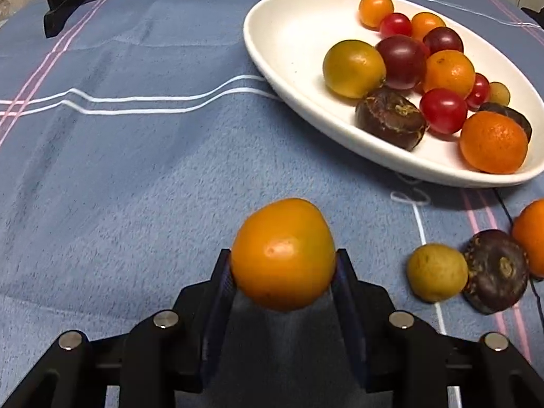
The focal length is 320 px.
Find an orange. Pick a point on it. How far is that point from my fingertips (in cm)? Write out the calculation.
Where the fingertips would meet: at (281, 263), depth ≈ 13.1 cm
Orange: at (282, 250), depth ≈ 9.8 cm
Ahead = object depth − fingertip depth = 9.8 − 13.1 = -3.3 cm
Right of the fingertips ≈ 0.0 cm
Down from the fingertips ≈ -1.3 cm
Total distance = √(ahead² + right² + down²) = √((-3.3)² + 0.0² + (-1.3)²) = 3.5 cm
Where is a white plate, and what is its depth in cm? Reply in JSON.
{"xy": [291, 29], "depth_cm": 24.8}
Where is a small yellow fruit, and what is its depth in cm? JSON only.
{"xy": [437, 268], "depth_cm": 12.3}
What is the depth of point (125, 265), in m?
0.13
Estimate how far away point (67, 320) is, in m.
0.11
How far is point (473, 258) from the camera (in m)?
0.13
